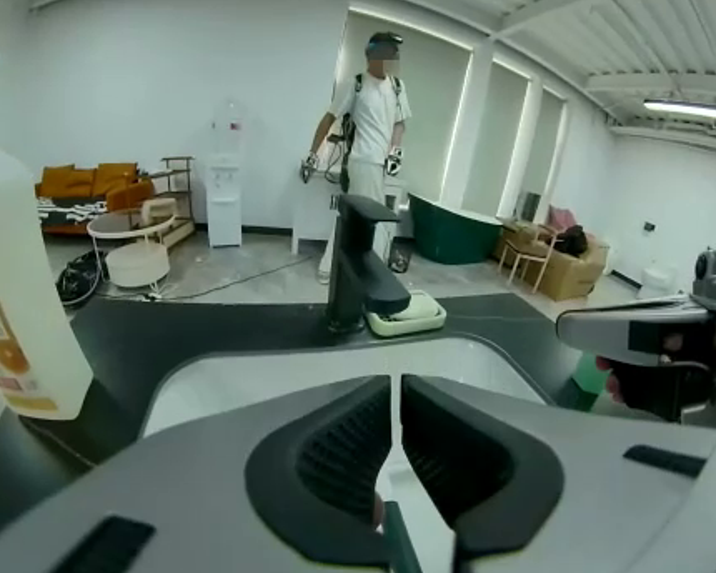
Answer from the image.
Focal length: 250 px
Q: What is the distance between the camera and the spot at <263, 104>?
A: Approx. 2255 millimetres
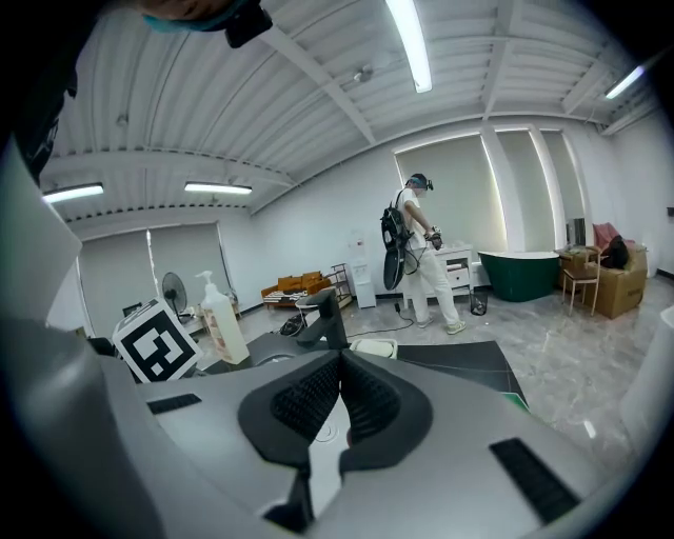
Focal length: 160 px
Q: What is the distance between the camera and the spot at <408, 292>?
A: Approx. 2365 millimetres
